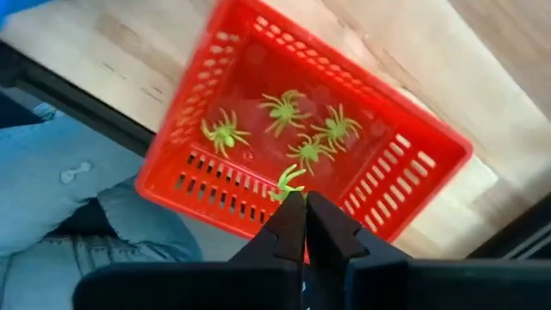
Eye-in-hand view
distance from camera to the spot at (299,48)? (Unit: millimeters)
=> Approx. 141 millimeters.
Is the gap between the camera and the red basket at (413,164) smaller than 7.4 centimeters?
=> No.
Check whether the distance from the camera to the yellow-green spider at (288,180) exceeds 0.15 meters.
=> Yes.
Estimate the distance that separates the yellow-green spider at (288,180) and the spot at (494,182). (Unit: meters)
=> Approx. 0.181 meters.
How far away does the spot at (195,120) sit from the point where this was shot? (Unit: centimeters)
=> Approx. 17.6 centimeters.
